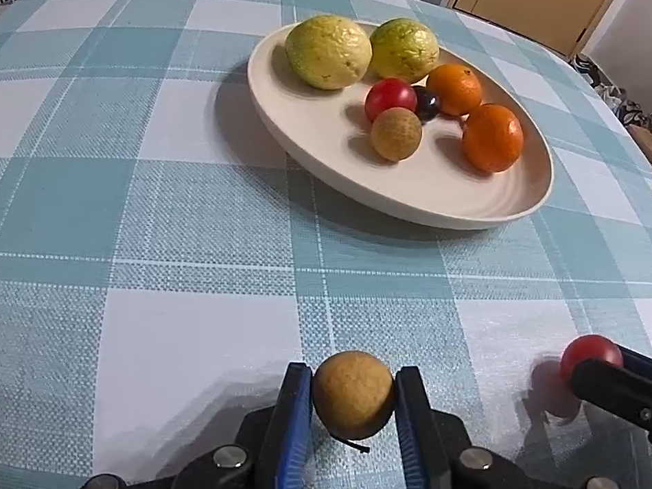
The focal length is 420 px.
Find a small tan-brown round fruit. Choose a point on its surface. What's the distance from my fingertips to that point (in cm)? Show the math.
Where the fingertips would meet: at (353, 378), depth ≈ 13.1 cm
Small tan-brown round fruit: at (353, 392), depth ≈ 11.2 cm
Forward = object depth − fingertip depth = 11.2 − 13.1 = -1.9 cm
Right of the fingertips ≈ 0.0 cm
Down from the fingertips ≈ -0.1 cm
Distance = √(forward² + right² + down²) = √((-1.9)² + 0.0² + (-0.1)²) = 1.9 cm
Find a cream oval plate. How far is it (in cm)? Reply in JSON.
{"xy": [509, 201], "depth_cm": 23.7}
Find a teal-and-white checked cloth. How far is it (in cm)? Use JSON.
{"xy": [89, 249], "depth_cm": 15.0}
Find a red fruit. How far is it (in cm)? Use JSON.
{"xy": [589, 353], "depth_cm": 16.9}
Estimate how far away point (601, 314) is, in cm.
22.2
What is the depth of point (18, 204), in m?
0.148
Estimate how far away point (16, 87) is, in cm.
18.5
